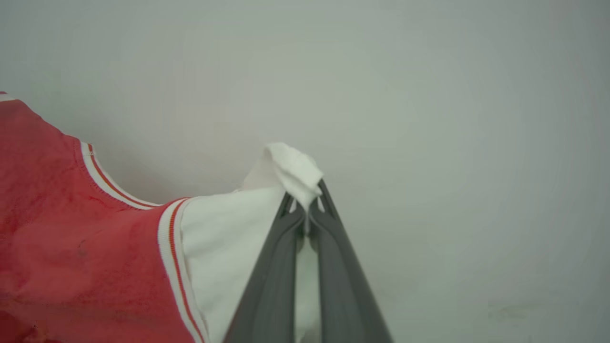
1. What's the z-distance of point [120, 72] from the camera? Roughly is fine. Write numbers in words.
Twenty-seven centimetres
2. How far does point [290, 78] lie from the point of view of this shot? Roughly is fine. Write numbers in words.
Twenty-six centimetres
3. Kindly provide the distance between point [341, 16] and point [168, 70]. Roughly is fine. Write numbers in words.
Twenty centimetres
4. Point [168, 70] — depth? Roughly is fine. Write numbers in words.
Twenty-seven centimetres
5. Depth reading at point [225, 57]? Roughly is fine. Write numbers in words.
Twenty-five centimetres
6. What's the distance to point [423, 277] from the camera position? Roughly is fine. Write numbers in words.
Thirty-five centimetres
